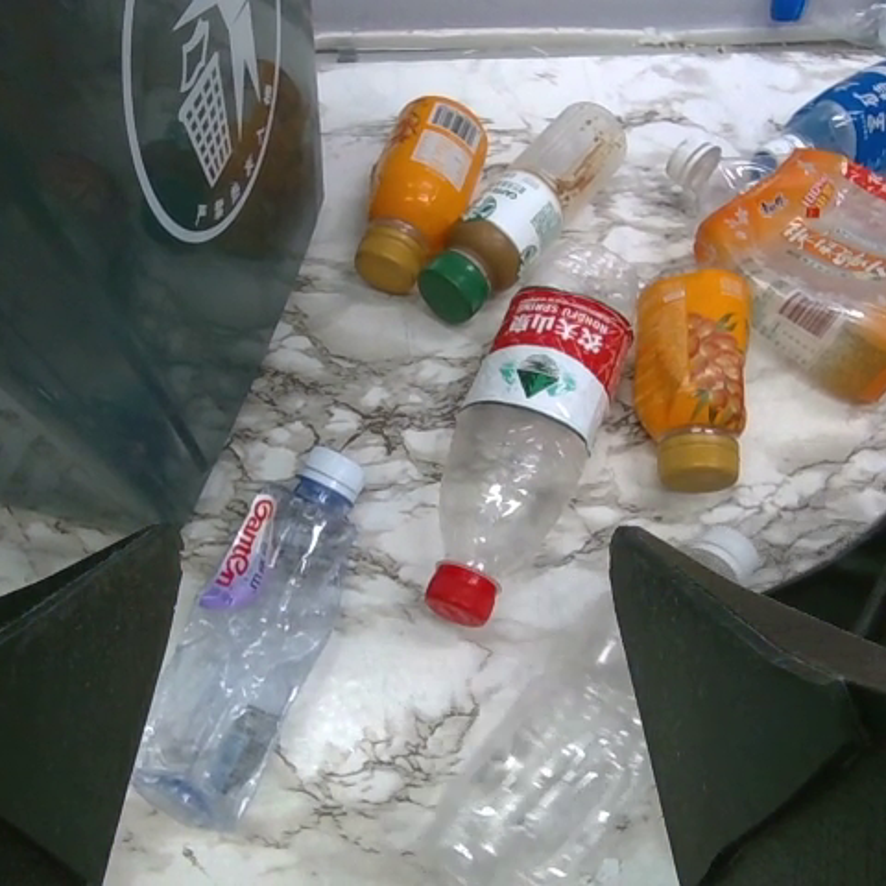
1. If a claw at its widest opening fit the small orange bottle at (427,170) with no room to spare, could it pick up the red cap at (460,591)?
Yes
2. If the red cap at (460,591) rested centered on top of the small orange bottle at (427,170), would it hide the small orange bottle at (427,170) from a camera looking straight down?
No
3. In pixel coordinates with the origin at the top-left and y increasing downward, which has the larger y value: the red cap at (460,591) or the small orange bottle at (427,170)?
The red cap
